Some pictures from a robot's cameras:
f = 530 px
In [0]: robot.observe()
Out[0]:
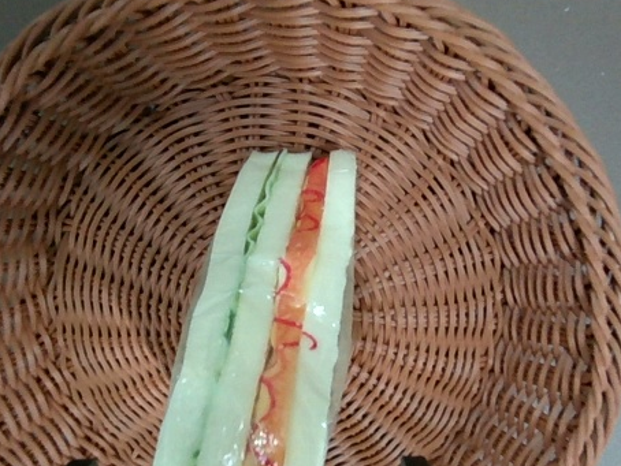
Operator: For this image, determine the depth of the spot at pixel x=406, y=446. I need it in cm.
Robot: 25.6
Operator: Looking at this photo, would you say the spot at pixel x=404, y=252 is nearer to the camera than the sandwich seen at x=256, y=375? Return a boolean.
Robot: False
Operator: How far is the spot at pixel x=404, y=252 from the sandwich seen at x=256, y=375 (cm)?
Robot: 11.0
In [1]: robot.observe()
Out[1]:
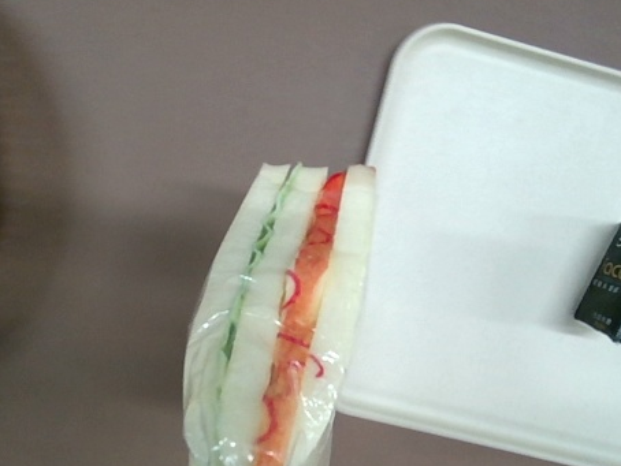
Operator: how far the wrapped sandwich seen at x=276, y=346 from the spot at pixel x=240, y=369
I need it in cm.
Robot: 1.1
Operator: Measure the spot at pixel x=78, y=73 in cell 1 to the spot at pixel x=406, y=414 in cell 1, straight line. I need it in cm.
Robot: 32.3
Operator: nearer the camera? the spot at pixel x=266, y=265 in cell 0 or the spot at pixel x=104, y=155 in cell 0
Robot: spot at pixel x=266, y=265 in cell 0
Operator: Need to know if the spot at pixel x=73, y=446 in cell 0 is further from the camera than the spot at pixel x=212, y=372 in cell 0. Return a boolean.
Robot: True
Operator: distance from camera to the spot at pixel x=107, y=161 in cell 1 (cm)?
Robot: 36.0
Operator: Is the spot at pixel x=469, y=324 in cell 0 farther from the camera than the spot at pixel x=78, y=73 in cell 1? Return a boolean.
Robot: False
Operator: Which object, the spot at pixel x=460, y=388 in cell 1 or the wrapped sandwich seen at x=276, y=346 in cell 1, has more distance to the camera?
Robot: spot at pixel x=460, y=388 in cell 1
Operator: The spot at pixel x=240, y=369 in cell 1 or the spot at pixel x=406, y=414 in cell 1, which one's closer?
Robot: spot at pixel x=240, y=369 in cell 1
